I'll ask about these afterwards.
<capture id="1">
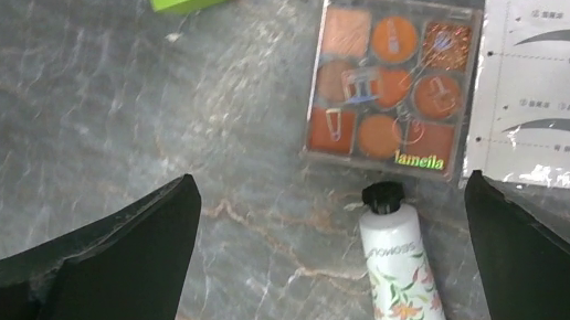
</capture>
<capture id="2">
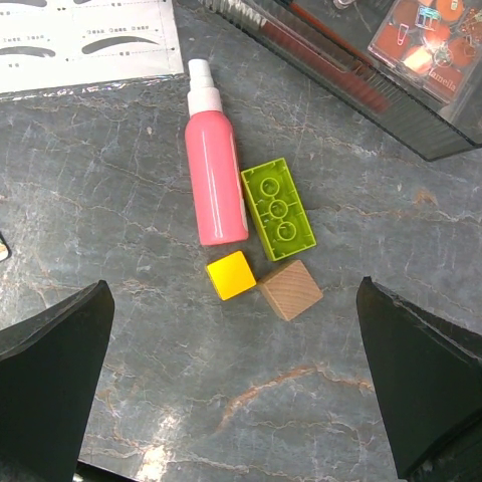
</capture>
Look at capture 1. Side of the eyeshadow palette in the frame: right.
